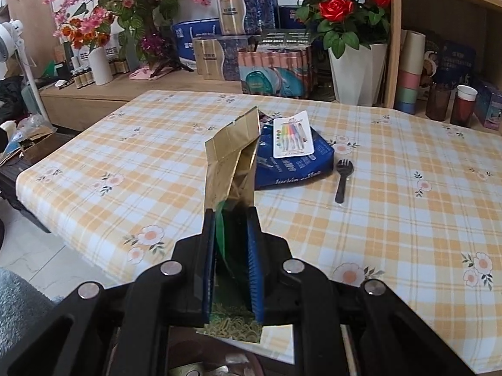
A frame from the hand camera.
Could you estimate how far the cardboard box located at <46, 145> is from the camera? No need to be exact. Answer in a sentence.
The cardboard box located at <46, 145> sits 99 centimeters from the camera.

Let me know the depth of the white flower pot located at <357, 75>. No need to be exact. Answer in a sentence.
The camera sees the white flower pot located at <357, 75> at a depth of 61 centimeters.

